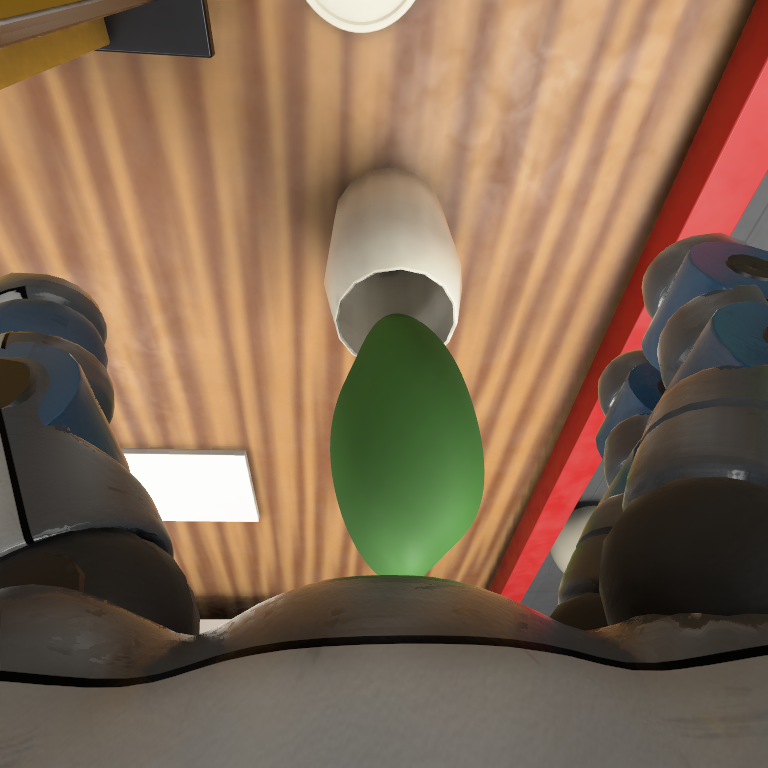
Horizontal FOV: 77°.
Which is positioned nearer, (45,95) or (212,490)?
(45,95)

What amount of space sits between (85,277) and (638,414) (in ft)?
1.890

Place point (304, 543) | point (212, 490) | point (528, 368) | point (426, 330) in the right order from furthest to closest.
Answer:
point (304, 543) → point (212, 490) → point (528, 368) → point (426, 330)

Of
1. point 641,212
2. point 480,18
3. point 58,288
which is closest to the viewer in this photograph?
point 58,288

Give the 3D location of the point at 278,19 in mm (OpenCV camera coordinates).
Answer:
(-82, -283, 377)

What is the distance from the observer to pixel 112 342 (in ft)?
1.914

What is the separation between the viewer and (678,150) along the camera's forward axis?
45.1 centimetres

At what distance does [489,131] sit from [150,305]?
0.401 meters

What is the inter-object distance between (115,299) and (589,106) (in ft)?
1.693

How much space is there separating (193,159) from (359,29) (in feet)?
0.603

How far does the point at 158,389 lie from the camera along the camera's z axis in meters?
0.637

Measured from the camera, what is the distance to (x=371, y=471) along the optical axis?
23.0 cm

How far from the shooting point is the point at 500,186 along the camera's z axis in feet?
1.540

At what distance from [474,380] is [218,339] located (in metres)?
0.327

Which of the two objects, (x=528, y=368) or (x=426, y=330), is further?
(x=528, y=368)

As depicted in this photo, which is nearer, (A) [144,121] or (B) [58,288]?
(B) [58,288]

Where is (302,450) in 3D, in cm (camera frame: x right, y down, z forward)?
(-12.2, 10.0, 72.9)

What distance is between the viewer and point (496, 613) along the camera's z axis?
1.53 inches

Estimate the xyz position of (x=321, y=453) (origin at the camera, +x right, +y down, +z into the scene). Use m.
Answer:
(-0.095, 0.105, 0.735)

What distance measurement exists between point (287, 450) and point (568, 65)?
57.2 cm

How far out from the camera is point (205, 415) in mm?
672

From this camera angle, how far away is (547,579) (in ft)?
8.986

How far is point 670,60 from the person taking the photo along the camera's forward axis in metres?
0.403
